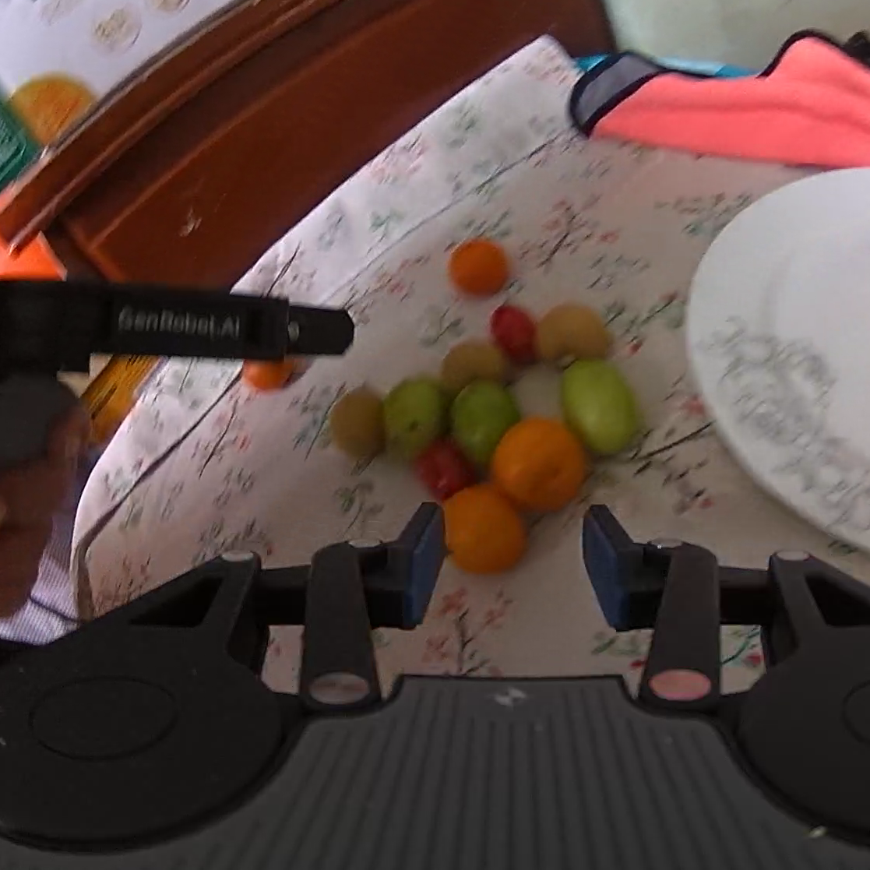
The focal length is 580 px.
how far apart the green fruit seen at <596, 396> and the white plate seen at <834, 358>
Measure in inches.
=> approximately 3.7 inches
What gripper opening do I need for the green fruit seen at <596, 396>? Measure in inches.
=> approximately 1.0 inches
